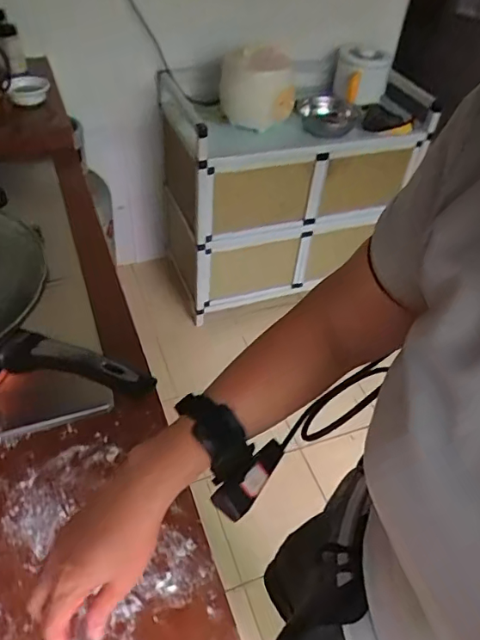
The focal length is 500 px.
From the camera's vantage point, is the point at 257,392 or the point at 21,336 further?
the point at 21,336

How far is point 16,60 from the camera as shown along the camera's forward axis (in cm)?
130.9

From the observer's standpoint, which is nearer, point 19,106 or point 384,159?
point 19,106

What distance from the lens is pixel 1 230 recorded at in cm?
72.8

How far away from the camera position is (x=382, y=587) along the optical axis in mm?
325

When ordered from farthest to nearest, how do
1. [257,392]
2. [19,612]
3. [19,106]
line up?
[19,106] → [19,612] → [257,392]

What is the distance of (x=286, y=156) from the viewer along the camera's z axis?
1.49m

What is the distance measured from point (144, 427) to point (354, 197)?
4.115ft

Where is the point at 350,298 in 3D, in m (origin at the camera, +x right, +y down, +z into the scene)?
(0.082, -0.016, 0.375)

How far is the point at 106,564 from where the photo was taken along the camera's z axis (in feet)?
1.21

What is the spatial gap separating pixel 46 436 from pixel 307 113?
130.3 cm

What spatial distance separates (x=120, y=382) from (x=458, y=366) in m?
0.35

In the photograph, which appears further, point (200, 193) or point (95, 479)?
point (200, 193)

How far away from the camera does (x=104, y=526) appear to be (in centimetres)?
37.3

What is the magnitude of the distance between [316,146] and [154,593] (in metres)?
1.28

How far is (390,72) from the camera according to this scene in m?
1.74

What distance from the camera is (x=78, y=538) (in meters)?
0.37

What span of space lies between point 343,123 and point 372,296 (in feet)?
4.28

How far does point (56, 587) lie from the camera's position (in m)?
0.36

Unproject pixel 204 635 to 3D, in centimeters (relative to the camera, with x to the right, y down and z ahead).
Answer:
(-3.5, 31.2, 49.7)

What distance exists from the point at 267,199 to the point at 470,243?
4.495 feet

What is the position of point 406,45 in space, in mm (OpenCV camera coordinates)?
(604, -997, 1823)

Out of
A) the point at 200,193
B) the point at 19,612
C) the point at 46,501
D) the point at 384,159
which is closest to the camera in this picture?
the point at 19,612
